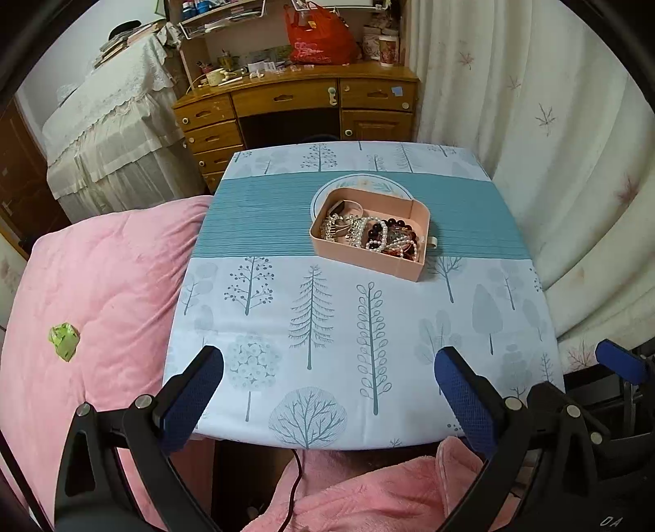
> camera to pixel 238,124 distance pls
It's 101.5 cm away.
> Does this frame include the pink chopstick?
No
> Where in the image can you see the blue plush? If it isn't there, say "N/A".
N/A
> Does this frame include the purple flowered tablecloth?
No
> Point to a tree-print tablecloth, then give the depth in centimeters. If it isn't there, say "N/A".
328,311, 36.1 cm
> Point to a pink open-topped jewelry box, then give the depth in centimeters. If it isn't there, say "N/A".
371,235, 41.1 cm
